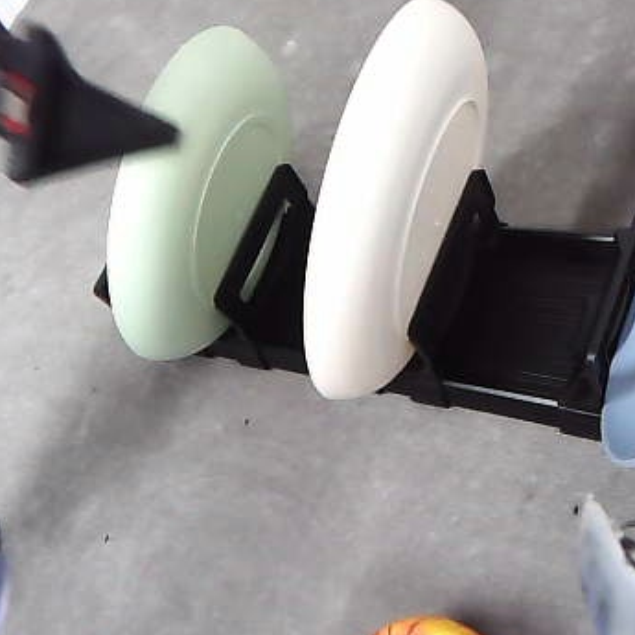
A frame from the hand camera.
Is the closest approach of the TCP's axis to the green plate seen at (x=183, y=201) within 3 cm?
No
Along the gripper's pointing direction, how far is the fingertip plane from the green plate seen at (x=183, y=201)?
Roughly 0.319 m
